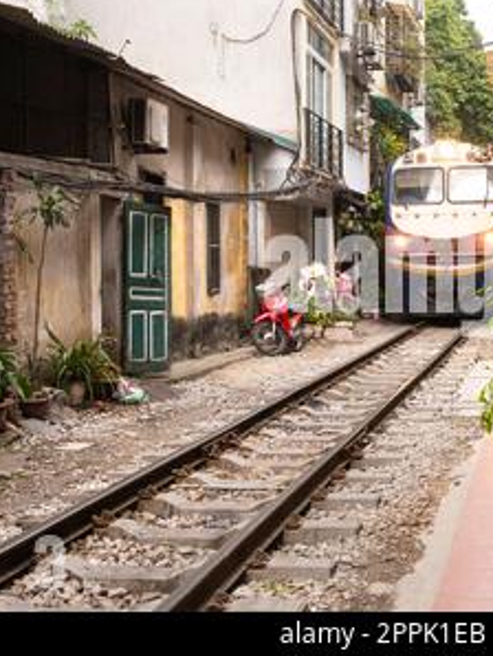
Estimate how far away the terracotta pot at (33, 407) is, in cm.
1008.2
